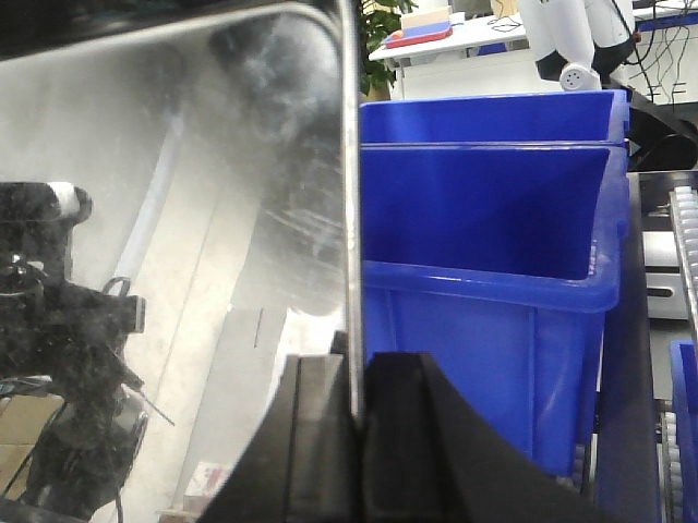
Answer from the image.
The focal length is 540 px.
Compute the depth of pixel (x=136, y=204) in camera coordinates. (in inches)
Estimated at 8.9 in.
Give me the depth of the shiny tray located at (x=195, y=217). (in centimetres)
21.7 cm, roughly.
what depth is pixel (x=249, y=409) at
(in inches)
It's 7.2 in away.
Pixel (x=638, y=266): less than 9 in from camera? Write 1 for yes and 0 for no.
0
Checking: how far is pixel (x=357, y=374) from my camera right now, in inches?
It's about 4.2 in away.
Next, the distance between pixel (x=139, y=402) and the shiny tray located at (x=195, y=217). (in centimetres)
Roughly 8.0 cm.
